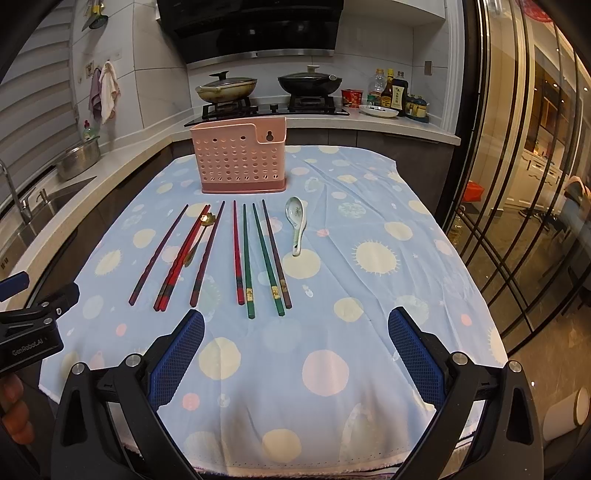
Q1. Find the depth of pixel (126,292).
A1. 26.1 centimetres

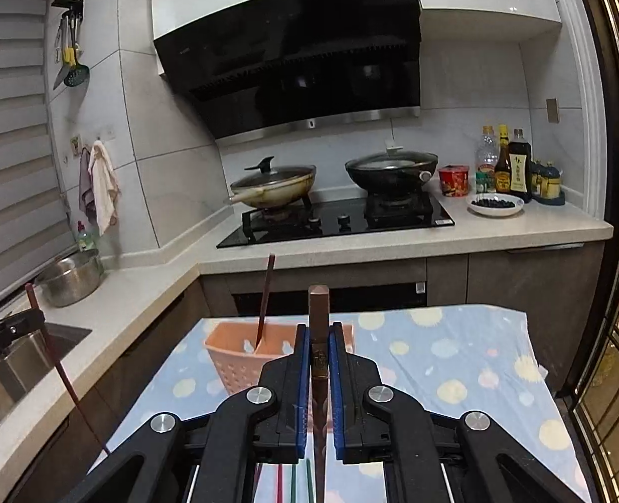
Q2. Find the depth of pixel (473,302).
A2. 81.2 centimetres

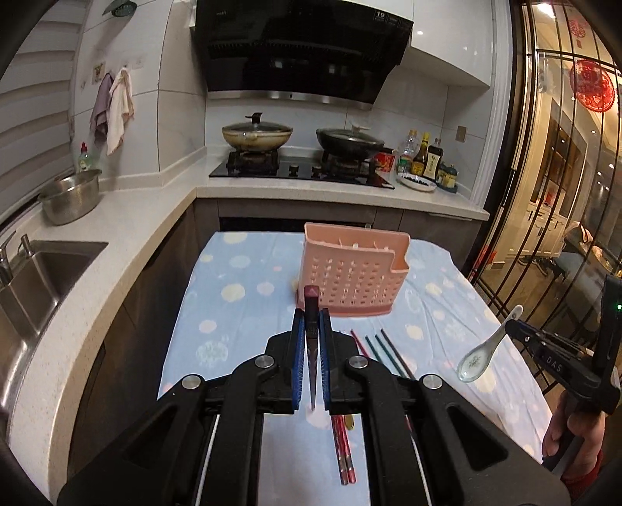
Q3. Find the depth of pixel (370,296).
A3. 40.4 centimetres

